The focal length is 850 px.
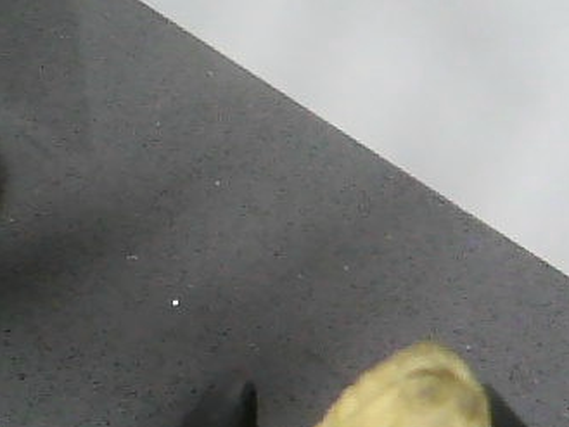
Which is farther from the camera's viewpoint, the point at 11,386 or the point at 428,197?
the point at 428,197

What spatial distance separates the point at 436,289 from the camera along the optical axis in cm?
73.2

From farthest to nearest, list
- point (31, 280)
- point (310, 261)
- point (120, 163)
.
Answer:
1. point (120, 163)
2. point (310, 261)
3. point (31, 280)

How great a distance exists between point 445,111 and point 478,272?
0.150 metres

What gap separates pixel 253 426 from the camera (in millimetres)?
113

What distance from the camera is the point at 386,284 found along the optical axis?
72.9cm

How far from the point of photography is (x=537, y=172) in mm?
739

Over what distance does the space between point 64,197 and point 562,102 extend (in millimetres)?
423

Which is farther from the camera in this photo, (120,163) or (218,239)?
(120,163)

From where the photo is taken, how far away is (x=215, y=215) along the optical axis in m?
0.758

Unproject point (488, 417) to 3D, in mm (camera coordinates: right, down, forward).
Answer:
(24, 24, 100)

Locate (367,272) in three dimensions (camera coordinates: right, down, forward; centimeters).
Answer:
(7.2, 5.1, 73.5)

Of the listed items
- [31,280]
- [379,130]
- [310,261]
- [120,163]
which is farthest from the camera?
[379,130]

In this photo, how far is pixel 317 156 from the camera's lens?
838 mm

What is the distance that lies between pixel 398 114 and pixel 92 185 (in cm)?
28.7

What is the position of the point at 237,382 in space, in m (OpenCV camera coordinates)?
(-0.033, 0.124, 0.630)

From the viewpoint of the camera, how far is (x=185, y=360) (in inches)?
25.32

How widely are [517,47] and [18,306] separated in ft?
1.445

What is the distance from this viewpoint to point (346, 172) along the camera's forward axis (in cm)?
82.8

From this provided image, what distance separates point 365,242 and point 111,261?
0.218 meters

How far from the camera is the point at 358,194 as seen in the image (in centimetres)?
80.6

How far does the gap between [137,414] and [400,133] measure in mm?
374

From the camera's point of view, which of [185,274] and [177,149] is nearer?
[185,274]
